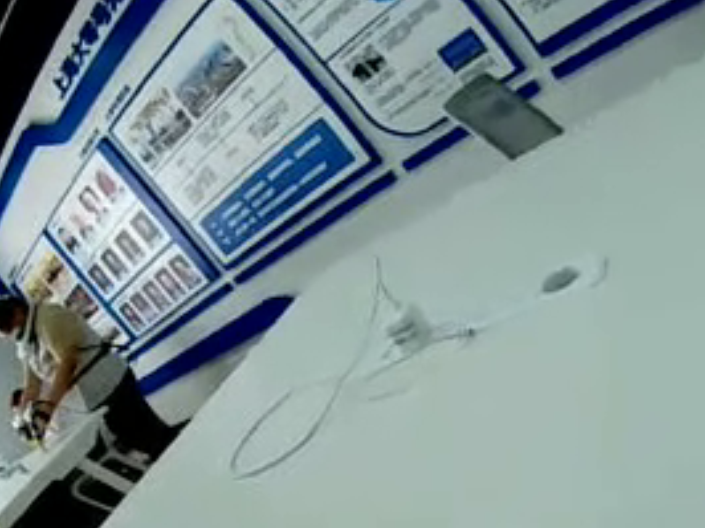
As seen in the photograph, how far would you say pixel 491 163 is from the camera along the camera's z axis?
2.26 m

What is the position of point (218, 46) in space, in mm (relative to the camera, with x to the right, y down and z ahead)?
(-574, -1030, 2411)

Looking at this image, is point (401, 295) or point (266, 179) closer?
point (401, 295)

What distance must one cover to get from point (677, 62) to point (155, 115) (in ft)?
7.99

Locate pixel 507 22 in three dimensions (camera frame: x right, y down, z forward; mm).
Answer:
(611, -924, 1931)

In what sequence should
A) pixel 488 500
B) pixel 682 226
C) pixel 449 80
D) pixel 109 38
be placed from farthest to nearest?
pixel 109 38
pixel 449 80
pixel 682 226
pixel 488 500

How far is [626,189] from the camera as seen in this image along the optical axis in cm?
57.4

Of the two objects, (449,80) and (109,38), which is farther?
(109,38)

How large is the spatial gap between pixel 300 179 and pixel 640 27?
166.8 centimetres

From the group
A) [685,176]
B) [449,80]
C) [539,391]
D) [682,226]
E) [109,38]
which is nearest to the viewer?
[539,391]

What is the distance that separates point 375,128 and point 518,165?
1431 millimetres

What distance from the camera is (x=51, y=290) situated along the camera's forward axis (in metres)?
3.89

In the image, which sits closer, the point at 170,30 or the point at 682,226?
the point at 682,226

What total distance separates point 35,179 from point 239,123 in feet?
5.66

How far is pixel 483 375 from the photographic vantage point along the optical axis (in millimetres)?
440

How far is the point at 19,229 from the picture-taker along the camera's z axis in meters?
3.65

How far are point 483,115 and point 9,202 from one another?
358.3 centimetres

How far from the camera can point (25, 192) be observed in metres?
3.41

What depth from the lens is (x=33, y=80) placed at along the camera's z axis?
2.88 metres

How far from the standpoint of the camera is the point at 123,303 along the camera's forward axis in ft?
11.87

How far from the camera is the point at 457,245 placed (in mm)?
819

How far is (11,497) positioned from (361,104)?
2189mm

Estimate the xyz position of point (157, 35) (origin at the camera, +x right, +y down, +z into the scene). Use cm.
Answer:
(-89.6, -116.2, 248.0)
